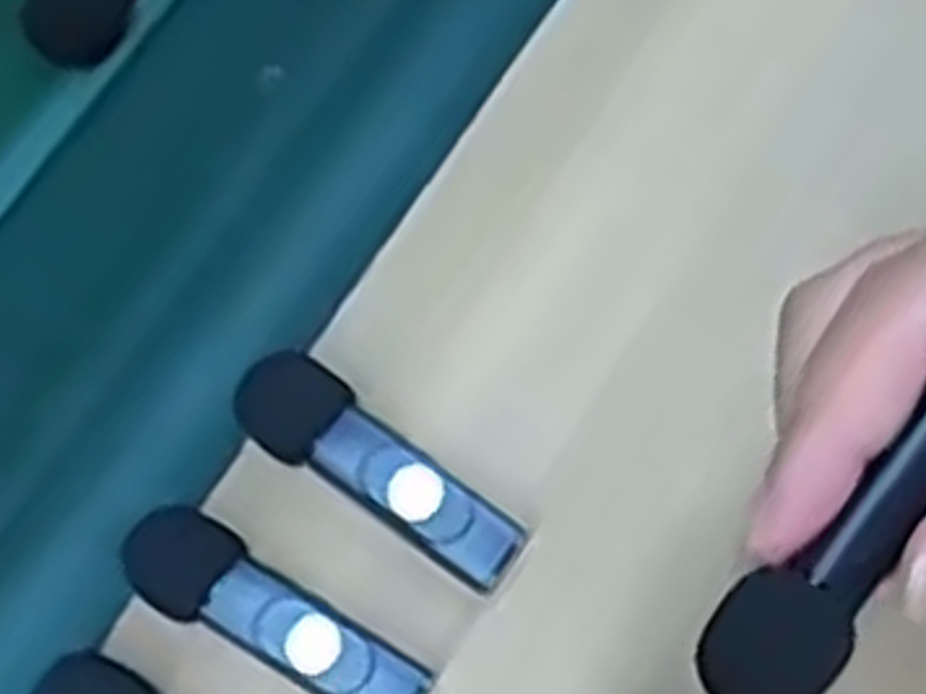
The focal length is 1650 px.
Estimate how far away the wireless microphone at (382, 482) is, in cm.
33.1
